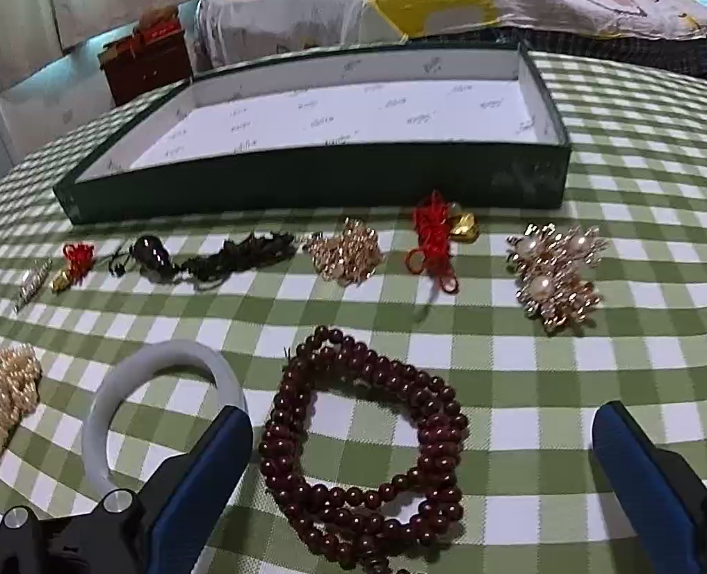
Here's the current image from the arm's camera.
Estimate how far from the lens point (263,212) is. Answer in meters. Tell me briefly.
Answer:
Depth: 0.224 metres.
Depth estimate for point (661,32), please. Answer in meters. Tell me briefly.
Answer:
Looks like 0.709 metres.
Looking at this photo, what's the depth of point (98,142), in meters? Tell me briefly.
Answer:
Roughly 0.429 metres from the viewpoint.
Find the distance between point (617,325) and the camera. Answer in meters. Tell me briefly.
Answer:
Roughly 0.133 metres from the viewpoint.
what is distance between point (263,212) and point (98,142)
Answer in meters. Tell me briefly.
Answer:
About 0.361 metres, straight-line.
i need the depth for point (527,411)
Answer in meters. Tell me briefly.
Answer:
Maybe 0.118 metres.
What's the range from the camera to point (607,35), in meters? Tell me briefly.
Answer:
Around 0.660 metres.
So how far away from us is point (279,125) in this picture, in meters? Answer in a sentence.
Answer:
The camera is 0.313 metres from point (279,125).
